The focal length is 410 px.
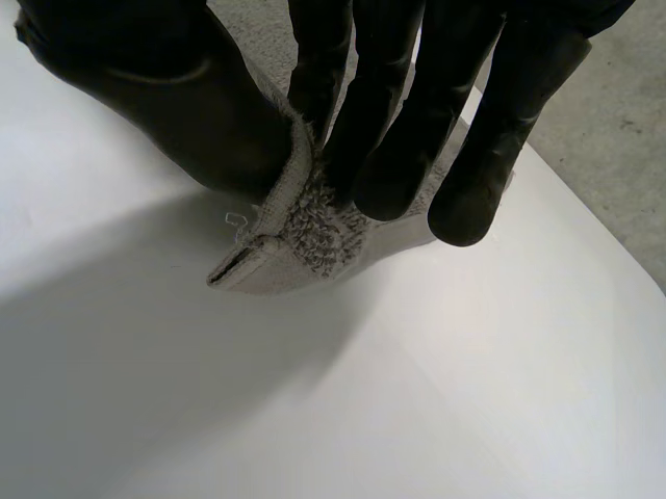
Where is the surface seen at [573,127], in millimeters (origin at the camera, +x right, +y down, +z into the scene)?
(355, -172, 589)

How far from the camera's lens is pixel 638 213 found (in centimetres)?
58.7

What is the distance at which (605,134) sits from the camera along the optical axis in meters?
0.573

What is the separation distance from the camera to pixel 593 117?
573 mm

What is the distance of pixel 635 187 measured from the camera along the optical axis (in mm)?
578

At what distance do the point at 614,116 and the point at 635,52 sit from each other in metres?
0.080

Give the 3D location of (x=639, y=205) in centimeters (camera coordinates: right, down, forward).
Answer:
(44.5, -5.9, 58.3)

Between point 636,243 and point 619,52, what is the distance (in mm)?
272

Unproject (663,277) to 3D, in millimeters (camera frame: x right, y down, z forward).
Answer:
(495, 46, 601)

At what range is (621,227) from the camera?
23.82 inches

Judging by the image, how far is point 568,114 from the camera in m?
0.586

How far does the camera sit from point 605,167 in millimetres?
588

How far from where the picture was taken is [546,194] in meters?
0.522

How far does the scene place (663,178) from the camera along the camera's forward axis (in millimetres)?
557
